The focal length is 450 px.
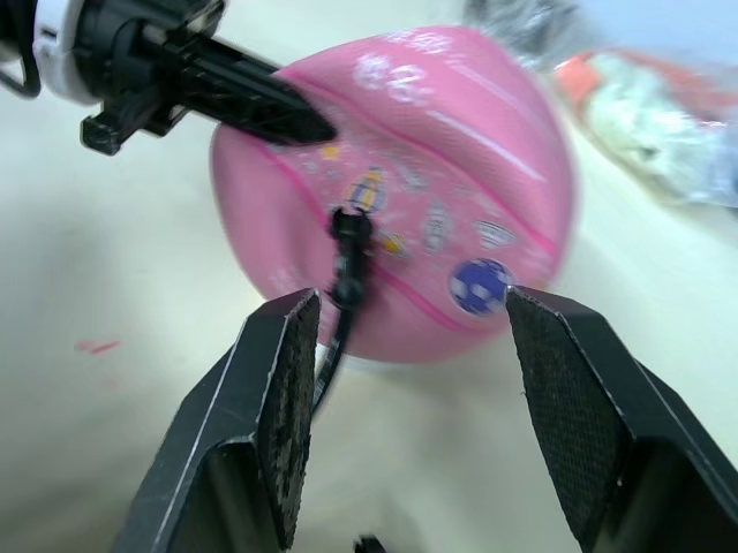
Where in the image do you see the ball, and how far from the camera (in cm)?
[437,174], 18.3 cm

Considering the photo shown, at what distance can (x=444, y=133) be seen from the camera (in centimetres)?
17.4

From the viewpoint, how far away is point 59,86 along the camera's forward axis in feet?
0.585

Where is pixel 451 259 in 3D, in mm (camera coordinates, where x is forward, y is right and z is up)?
(185, 33, 6)

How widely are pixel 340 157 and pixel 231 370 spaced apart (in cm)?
14.6

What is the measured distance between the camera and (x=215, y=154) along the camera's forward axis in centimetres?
21.1

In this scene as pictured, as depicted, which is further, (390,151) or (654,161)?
(654,161)

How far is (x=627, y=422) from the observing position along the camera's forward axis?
0.188 ft

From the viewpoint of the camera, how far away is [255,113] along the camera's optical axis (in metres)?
0.189

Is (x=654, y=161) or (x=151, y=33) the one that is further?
(x=654, y=161)

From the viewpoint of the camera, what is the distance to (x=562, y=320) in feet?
0.242

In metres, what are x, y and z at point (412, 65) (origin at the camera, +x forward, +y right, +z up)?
(0.176, 0.017, 0.082)

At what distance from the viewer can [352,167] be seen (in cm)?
19.5

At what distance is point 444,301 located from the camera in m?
0.188

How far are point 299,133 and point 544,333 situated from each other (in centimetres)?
14.7

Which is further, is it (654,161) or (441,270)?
(654,161)

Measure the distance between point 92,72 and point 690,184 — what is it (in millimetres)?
458

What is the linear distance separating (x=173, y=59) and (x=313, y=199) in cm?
7.7
